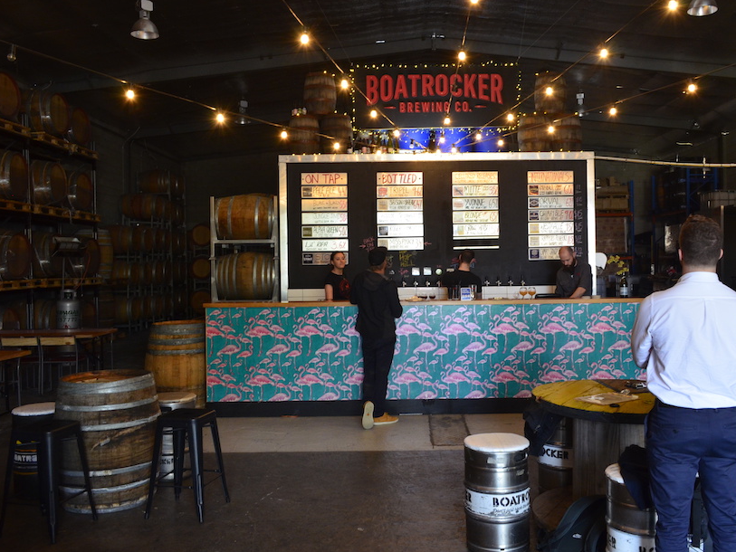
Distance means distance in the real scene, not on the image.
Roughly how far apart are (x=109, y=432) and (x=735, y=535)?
11.3 feet

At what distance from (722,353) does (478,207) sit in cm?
640

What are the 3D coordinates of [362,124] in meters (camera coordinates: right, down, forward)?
(-0.07, -2.01, 8.84)

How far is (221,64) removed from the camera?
458 inches

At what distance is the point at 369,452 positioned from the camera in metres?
5.47

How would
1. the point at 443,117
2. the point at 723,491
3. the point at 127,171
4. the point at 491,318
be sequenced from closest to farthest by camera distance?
the point at 723,491 < the point at 491,318 < the point at 443,117 < the point at 127,171

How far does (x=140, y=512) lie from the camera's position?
14.2 ft

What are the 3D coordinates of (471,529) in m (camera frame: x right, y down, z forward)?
(0.55, 1.35, 3.56)

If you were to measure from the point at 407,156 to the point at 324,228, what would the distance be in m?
1.45

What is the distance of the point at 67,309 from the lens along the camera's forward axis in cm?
913

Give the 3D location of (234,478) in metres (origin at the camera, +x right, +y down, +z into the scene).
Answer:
(-0.96, 1.47, 4.93)

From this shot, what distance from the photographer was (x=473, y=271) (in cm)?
879

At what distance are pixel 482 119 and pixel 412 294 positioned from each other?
244 centimetres

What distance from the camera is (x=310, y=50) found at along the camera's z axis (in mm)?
11788

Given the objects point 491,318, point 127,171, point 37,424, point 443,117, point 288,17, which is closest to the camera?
point 37,424

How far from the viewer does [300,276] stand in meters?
8.78

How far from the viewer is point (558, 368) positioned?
658 centimetres

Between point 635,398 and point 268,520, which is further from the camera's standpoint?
point 268,520

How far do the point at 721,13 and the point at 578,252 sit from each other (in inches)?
163

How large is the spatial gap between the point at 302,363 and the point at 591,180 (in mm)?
4581

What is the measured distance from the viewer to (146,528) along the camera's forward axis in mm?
4064

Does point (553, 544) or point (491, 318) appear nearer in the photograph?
point (553, 544)

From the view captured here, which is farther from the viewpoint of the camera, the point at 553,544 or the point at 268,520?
the point at 268,520
